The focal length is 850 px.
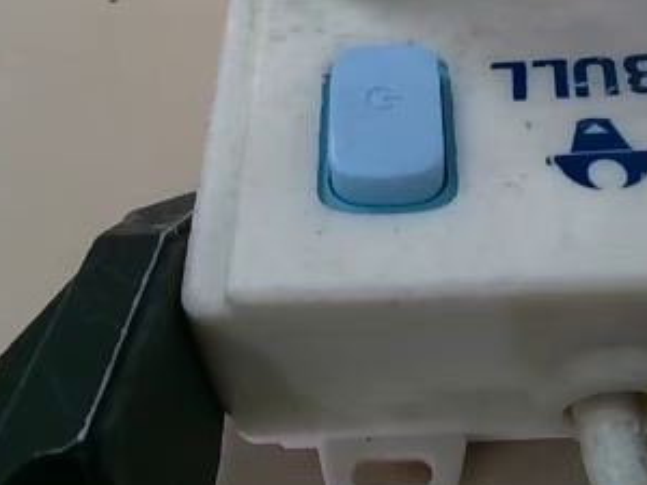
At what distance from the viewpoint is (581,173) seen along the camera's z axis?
2.98 inches

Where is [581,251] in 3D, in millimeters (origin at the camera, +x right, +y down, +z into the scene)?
(22, 1, 71)

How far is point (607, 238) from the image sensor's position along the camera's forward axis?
7.2 cm

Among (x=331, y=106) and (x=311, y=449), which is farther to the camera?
(x=311, y=449)

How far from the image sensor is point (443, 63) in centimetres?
8.4

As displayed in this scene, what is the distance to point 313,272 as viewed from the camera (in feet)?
0.239

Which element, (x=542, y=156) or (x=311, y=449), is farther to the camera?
(x=311, y=449)

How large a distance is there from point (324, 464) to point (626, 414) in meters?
0.032

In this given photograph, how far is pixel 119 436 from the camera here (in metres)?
0.065

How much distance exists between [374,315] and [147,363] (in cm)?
1.8

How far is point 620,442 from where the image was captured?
7.8cm

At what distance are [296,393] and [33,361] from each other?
24 millimetres

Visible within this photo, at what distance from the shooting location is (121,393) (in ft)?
0.215

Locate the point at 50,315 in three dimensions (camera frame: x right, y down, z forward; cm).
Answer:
(-2.2, 0.6, 7.4)

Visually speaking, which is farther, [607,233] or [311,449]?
[311,449]

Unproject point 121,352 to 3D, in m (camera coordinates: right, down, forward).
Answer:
(-0.015, 0.008, 0.068)

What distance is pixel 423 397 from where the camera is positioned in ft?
0.271

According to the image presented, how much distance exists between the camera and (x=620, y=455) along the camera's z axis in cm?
7.7

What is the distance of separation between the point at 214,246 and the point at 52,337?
0.048 feet

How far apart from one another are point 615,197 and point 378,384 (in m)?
0.028
